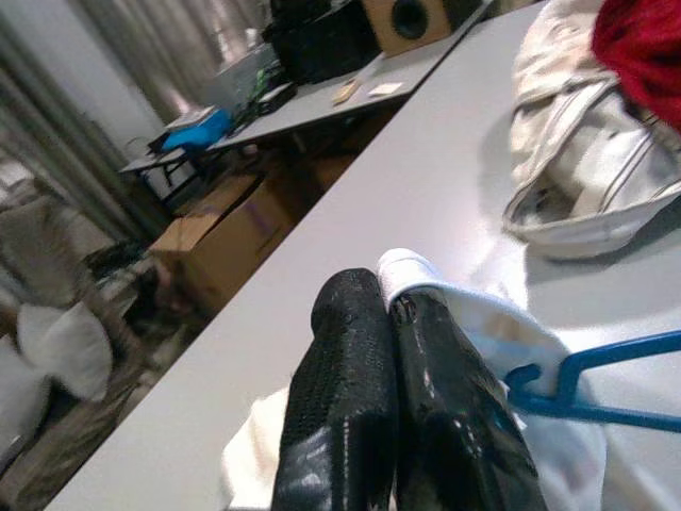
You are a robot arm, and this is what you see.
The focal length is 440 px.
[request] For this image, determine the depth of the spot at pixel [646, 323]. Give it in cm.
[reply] 29.4
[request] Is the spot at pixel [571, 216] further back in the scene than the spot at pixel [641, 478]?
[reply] Yes.
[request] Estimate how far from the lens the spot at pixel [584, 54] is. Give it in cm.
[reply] 41.0
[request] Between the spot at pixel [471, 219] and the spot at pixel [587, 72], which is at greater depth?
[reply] spot at pixel [471, 219]
